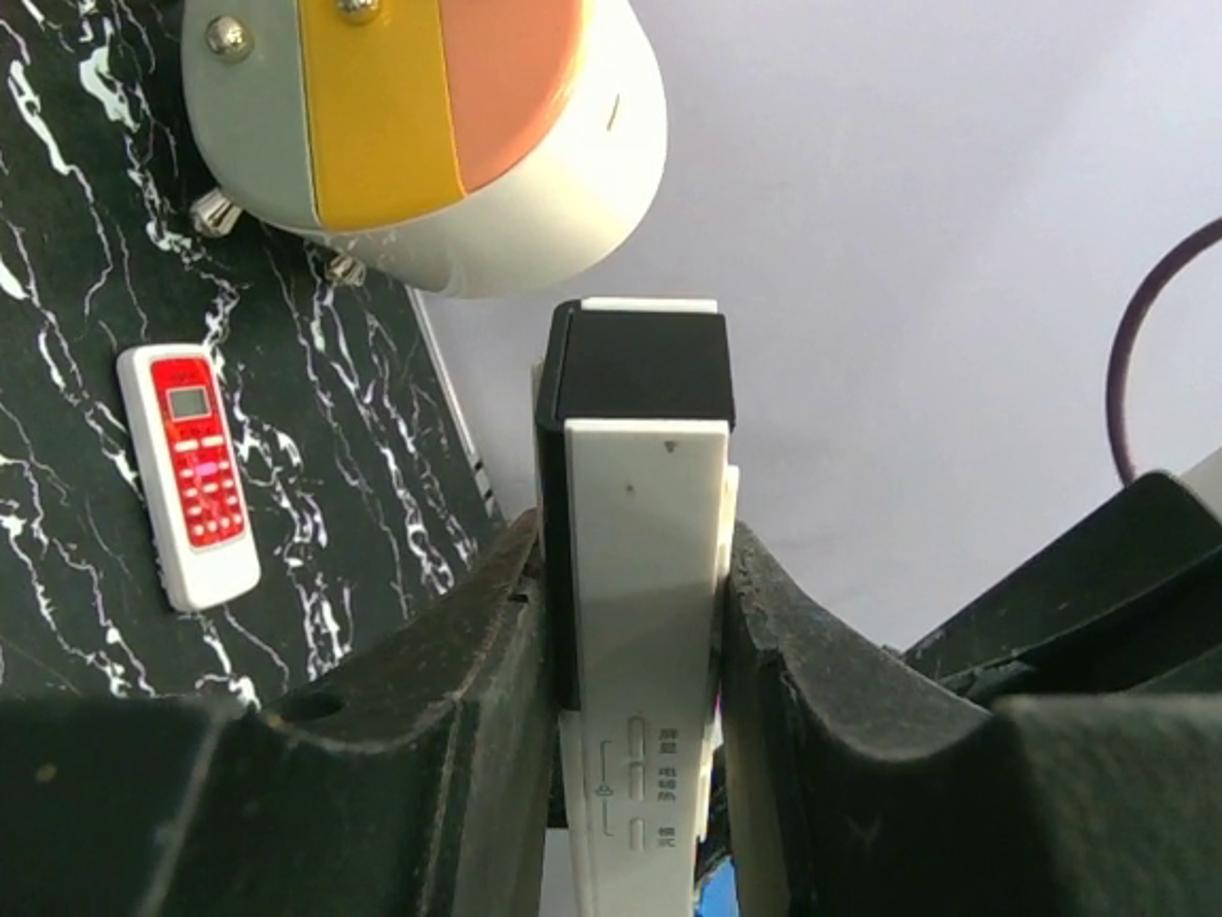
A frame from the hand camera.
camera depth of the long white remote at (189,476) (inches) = 18
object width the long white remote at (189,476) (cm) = 5
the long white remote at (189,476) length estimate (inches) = 5
